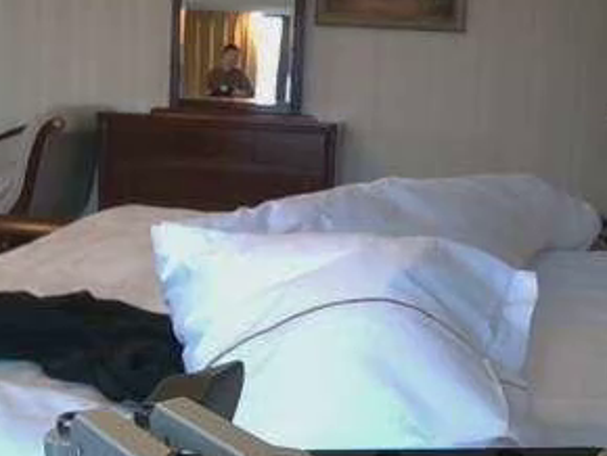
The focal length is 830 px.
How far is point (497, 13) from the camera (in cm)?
412.7
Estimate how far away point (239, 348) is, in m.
0.849
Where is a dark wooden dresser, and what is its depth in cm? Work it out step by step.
Pixel: (164, 157)
Endpoints: (101, 158), (336, 162)
Apparent size = √((336 - 101)² + (162 - 158)²) = 235 px
Real size ≈ 108.0 cm
Depth = focal length · real size / apparent size = 830 · 108.0 / 235 = 381.4 cm
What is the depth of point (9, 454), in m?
0.839
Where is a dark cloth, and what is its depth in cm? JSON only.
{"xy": [103, 354], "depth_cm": 102.5}
